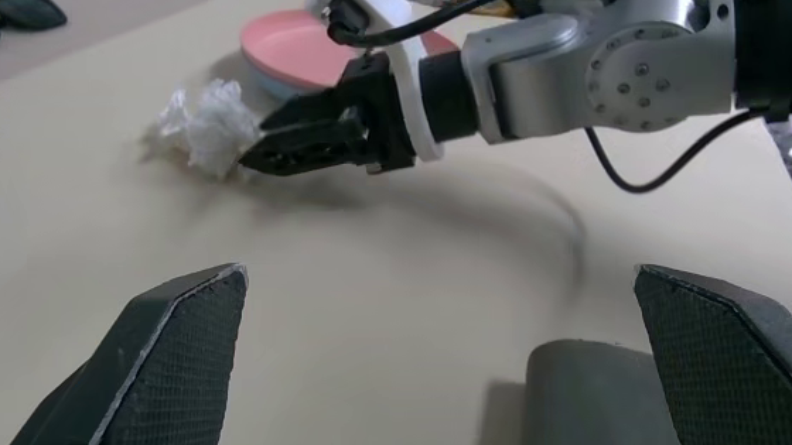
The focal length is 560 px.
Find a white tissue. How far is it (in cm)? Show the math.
Position in the image: (214, 133)
Opposite edges: (190, 165), (231, 81)
Size in pixels = sqrt((231 - 190)^2 + (165 - 81)^2) = 93 px
Actual size: about 6.2 cm
Depth = focal length * actual size / size in pixels = 560 * 6.2 / 93 = 37.3 cm
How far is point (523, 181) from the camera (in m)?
0.377
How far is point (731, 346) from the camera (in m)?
0.074
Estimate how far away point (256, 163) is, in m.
0.337
